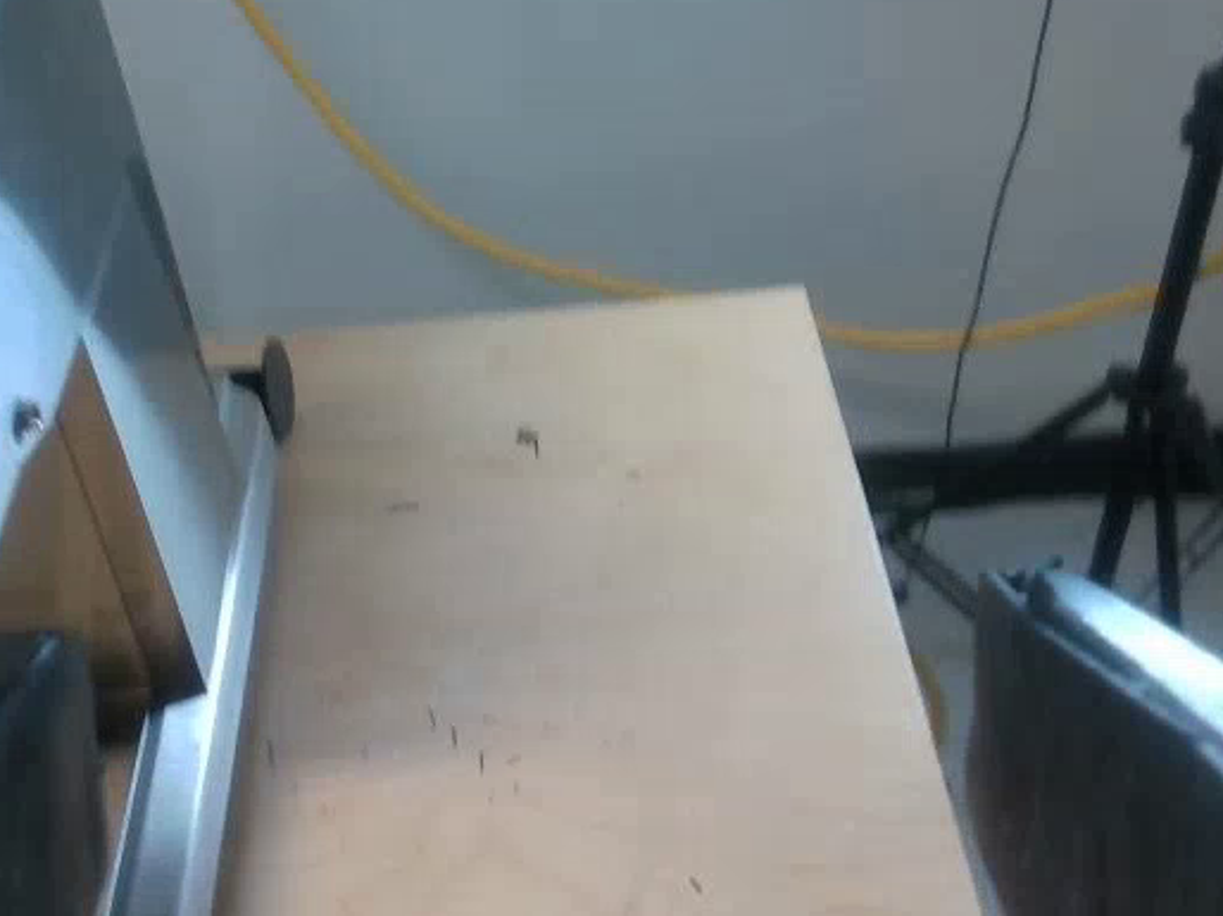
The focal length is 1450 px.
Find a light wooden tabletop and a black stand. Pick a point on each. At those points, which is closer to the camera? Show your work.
Light wooden tabletop: pixel (555, 607), depth ≈ 64.8 cm
Black stand: pixel (1174, 369), depth ≈ 116.5 cm
Depths: 64.8 < 116.5
Closer to the camera: light wooden tabletop
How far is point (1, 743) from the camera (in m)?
0.090
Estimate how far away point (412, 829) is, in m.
0.572
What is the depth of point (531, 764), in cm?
58.9
